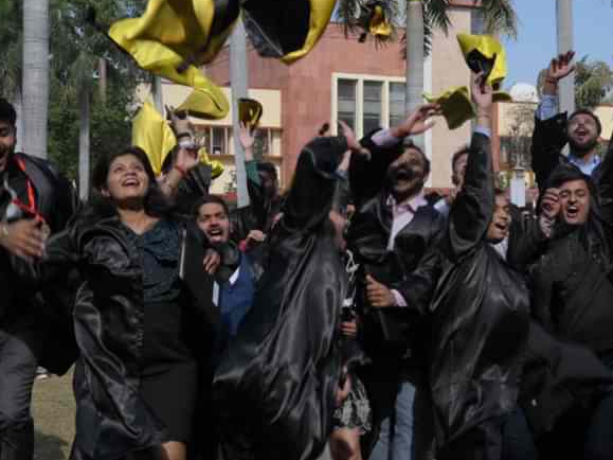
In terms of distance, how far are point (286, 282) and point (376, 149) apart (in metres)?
1.05

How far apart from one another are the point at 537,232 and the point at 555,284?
0.26 m

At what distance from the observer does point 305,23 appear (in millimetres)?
5121

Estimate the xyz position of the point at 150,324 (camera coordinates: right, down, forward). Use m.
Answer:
(-0.64, 0.39, 4.82)

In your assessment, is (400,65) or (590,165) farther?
(400,65)

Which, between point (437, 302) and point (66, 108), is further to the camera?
point (66, 108)

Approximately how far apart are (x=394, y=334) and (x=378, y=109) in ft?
203

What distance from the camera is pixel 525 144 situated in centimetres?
5697

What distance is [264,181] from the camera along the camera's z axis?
7.55 metres

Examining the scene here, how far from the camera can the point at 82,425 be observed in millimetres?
4872

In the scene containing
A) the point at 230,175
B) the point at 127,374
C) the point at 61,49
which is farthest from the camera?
the point at 230,175

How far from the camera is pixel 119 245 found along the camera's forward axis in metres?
4.81

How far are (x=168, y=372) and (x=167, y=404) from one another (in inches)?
5.1

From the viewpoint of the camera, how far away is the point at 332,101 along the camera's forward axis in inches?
2567

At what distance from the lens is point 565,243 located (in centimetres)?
560

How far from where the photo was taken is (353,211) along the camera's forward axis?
5.77 meters

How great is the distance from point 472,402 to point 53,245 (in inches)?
74.9

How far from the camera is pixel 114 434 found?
4.75m

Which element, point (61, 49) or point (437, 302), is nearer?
point (437, 302)

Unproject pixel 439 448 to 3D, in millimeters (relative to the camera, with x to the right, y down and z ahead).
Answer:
(582, 953, 5156)

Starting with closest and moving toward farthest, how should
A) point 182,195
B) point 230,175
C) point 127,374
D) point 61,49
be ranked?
point 127,374, point 182,195, point 61,49, point 230,175

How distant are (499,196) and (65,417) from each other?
4664 mm

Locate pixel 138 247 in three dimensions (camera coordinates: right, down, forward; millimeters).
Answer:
(-701, 72, 4866)
